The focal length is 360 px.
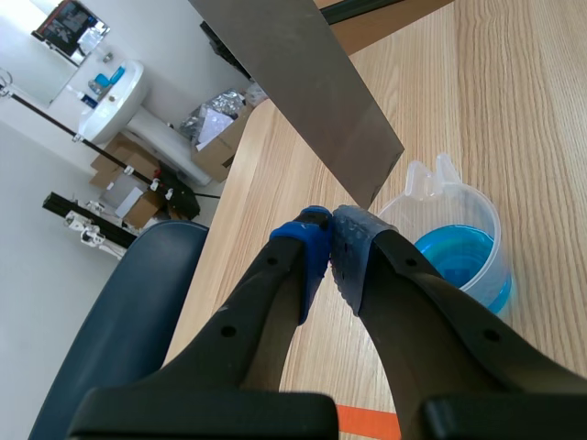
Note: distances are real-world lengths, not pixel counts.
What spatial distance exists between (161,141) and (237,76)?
0.71 metres

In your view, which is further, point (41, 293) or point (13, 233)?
point (13, 233)

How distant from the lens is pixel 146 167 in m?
2.16

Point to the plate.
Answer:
[293,82]

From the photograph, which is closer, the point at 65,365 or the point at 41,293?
the point at 65,365

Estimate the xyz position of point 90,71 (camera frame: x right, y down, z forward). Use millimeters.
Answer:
(-1159, -876, 2005)

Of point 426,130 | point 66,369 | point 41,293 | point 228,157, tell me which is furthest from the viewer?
point 228,157

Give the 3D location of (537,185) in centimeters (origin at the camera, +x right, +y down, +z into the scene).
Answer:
(20.3, -3.5, 30.0)

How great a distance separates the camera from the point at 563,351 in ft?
0.77

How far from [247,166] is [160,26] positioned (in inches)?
74.19

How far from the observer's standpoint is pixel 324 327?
14.21 inches

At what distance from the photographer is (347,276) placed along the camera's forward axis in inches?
4.95

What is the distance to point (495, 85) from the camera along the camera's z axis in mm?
381

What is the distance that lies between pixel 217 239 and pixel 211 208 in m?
1.57

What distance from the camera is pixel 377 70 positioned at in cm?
53.1

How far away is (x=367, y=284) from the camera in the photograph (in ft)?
0.37

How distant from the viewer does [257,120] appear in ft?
2.27
